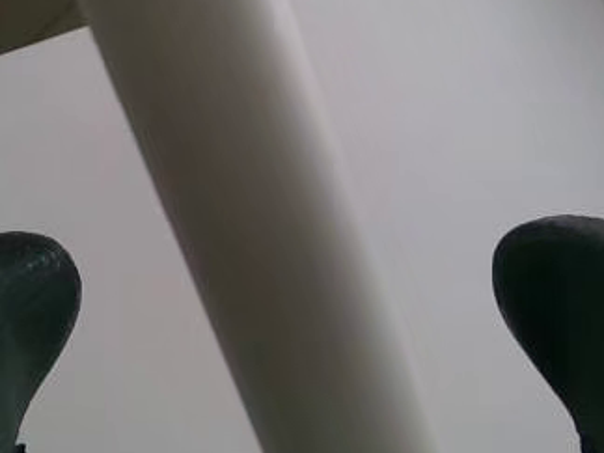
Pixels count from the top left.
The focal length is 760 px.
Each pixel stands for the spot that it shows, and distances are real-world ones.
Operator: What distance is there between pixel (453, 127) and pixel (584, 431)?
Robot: approx 77.1 cm
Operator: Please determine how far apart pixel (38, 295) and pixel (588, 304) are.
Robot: Close to 6.2 cm.
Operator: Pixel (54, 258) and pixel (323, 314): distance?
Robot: My estimate is 3.3 cm.
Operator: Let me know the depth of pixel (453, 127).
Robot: It's roughly 83.7 cm from the lens.
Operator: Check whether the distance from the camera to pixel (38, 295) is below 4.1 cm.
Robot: no
